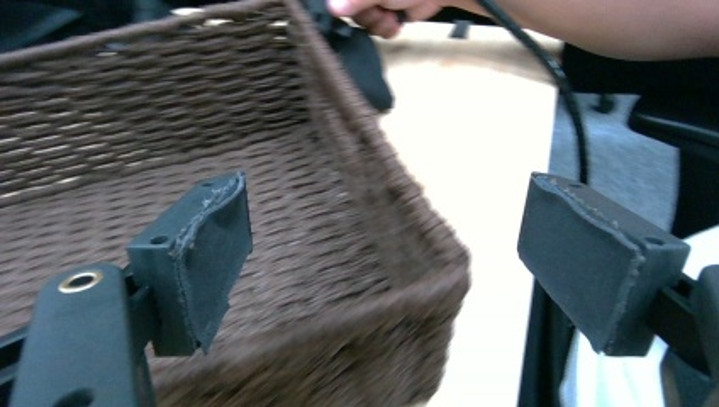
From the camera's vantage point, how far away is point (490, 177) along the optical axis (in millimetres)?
299

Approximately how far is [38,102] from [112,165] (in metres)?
0.063

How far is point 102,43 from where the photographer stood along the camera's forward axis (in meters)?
0.257

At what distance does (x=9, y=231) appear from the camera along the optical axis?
0.888 feet

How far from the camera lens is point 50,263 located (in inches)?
10.00

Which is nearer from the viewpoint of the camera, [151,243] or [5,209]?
[151,243]

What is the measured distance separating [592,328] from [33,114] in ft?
1.160

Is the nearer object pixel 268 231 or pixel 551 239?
pixel 551 239

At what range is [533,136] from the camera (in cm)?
32.8

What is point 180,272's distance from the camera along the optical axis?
2.82 inches

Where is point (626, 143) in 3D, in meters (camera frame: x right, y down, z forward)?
(0.952, -0.216, 1.302)

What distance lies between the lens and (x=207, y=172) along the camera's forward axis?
1.015ft

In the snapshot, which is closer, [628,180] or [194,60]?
[194,60]

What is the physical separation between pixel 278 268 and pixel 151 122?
16.5cm

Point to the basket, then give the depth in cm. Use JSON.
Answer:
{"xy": [170, 111], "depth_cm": 29.7}

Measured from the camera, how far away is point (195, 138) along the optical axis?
1.032 ft

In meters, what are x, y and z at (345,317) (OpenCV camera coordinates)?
(-0.005, 0.041, 0.133)

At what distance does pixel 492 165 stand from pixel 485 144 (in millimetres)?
27
